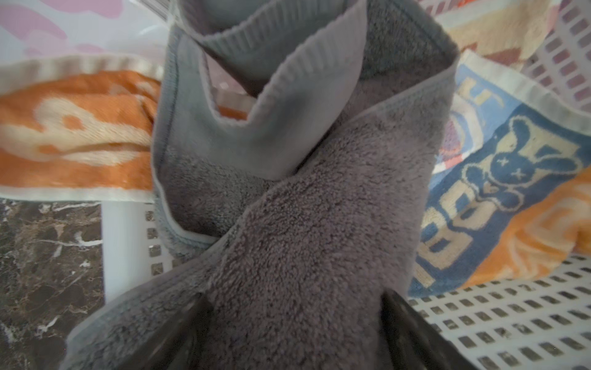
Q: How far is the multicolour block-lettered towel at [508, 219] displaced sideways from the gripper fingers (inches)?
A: 6.4 inches to the right
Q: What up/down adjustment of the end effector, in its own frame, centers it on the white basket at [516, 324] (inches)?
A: 1.2 inches down
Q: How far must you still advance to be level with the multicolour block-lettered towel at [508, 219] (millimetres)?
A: approx. 65 millimetres
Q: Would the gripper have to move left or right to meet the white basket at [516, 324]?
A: right
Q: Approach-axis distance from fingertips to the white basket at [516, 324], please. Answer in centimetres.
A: approx. 0.8 centimetres
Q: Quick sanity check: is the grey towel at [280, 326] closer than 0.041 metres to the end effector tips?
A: yes
